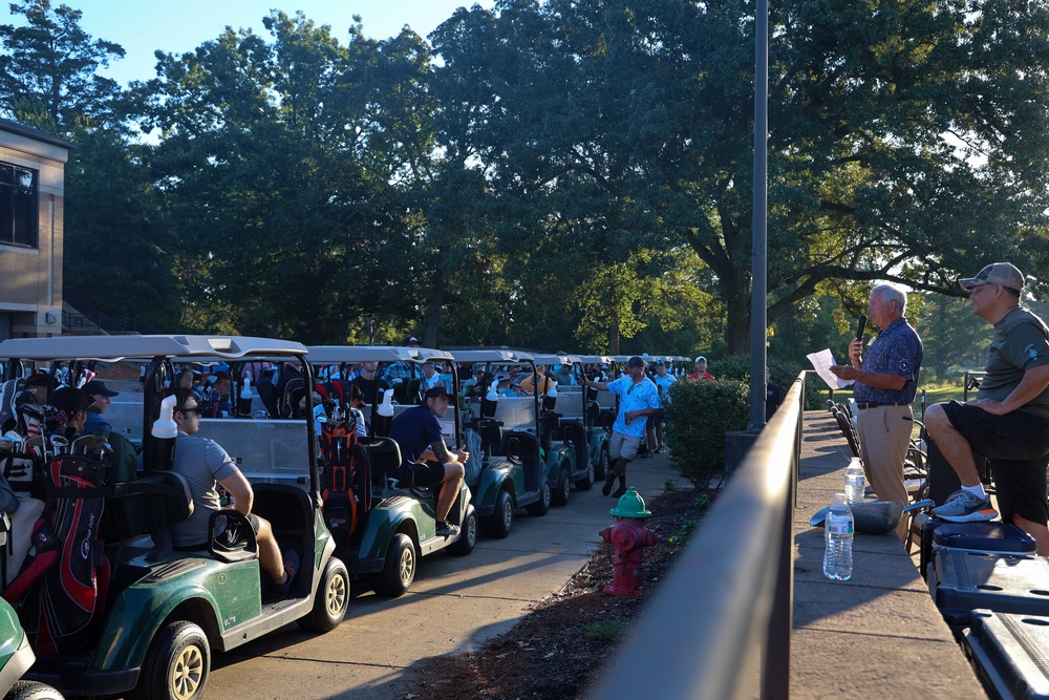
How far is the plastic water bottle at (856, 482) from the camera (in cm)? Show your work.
Edges: (855, 456), (855, 503)
True size: about 28.3 cm
Apparent size = 503 - 456 = 47 px
Focal length: about 970 px
Distance = focal length * true size / apparent size = 970 * 28.3 / 47 = 584.1 cm
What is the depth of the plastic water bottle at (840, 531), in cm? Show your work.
Edges: (840, 493), (837, 580)
True size: about 38.8 cm
Apparent size = sqrt((840 - 837)^2 + (580 - 493)^2) = 87 px
Distance = focal length * true size / apparent size = 970 * 38.8 / 87 = 432.6 cm
